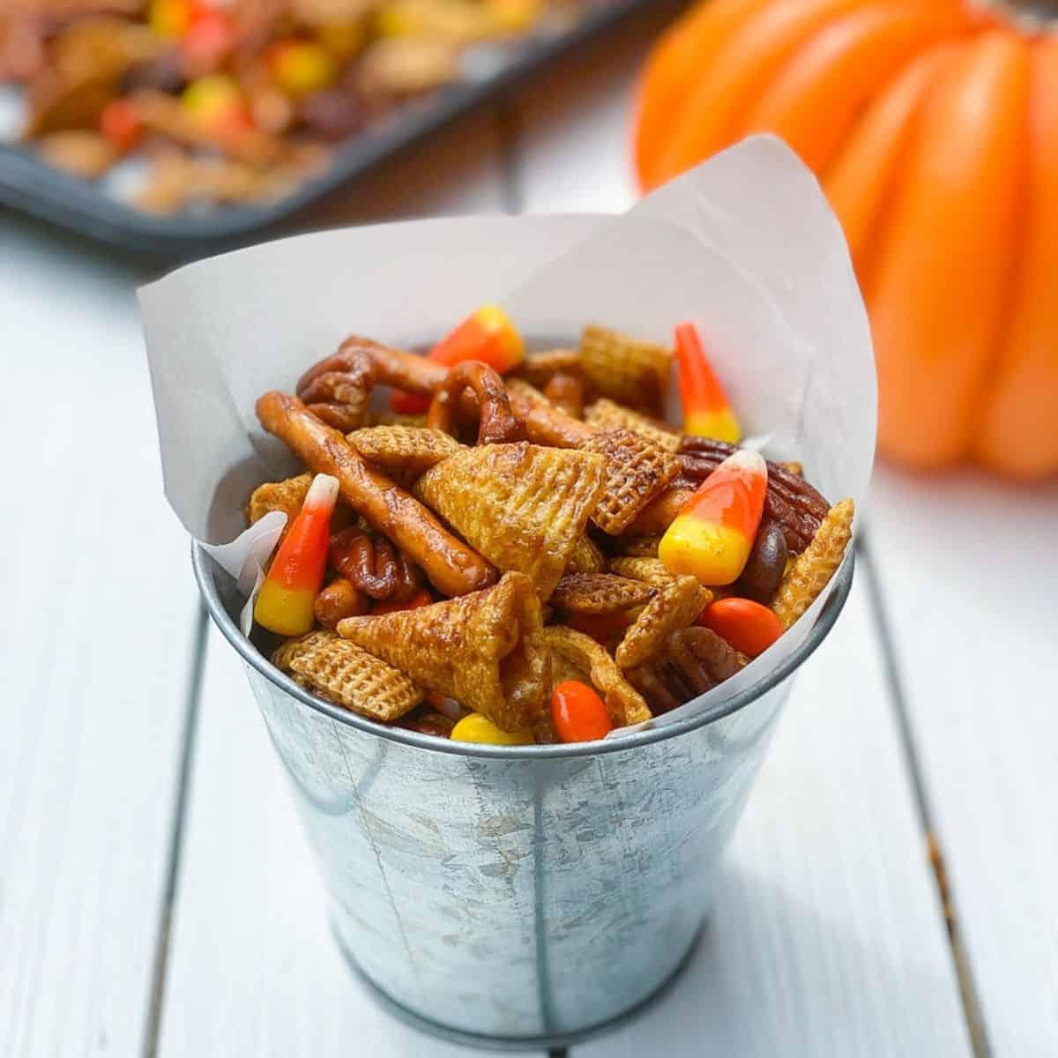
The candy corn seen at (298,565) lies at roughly 0.294 m from the camera.
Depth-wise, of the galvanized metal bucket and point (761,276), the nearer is the galvanized metal bucket.
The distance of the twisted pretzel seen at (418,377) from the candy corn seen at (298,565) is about 0.040 m.
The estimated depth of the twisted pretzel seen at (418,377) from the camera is 0.318 m.
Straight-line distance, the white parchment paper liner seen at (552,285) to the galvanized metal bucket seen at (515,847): 0.098 m.
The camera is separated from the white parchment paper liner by 0.343 m.
